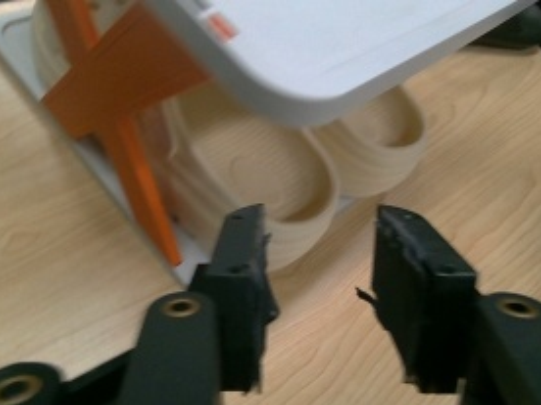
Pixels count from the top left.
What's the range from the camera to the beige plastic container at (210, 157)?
24.7 cm.
